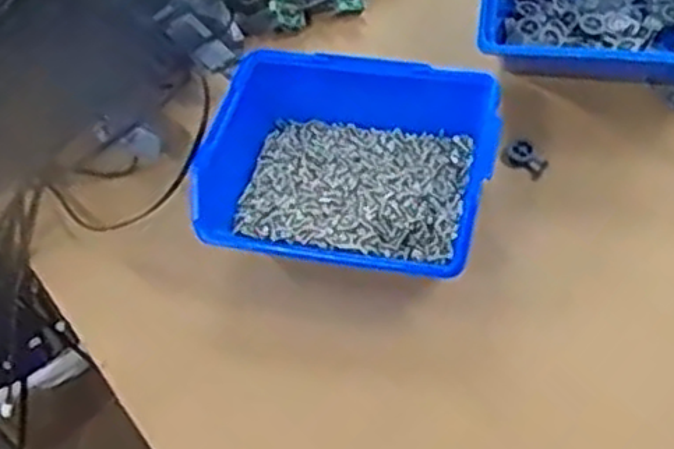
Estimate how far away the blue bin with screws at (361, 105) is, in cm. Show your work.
Endpoints: (203, 136), (492, 176)
Real span ≈ 11.6 cm
Span in pixels = sqrt((492 - 203)^2 + (176 - 136)^2) = 292 px
Focal length ≈ 880 px
Depth = focal length * real span / span in pixels = 880 * 11.6 / 292 = 35.0 cm
